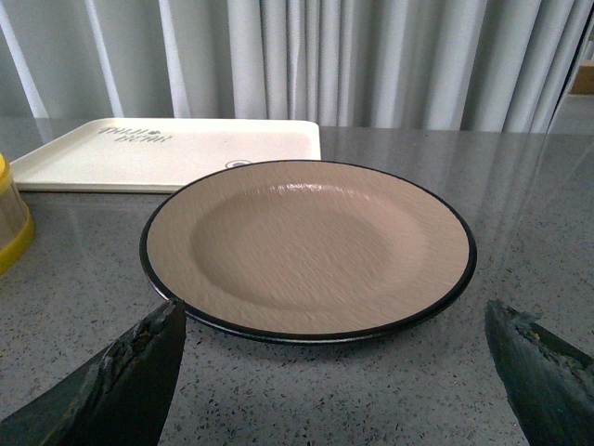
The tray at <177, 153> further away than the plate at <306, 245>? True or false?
True
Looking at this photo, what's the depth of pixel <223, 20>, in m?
0.603 m or so.
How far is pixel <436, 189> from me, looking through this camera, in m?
It's about 0.434 m away.
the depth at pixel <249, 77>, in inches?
Approximately 24.4 in.
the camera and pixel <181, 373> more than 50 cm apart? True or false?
False
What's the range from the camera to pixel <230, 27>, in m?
Estimated at 0.591 m.
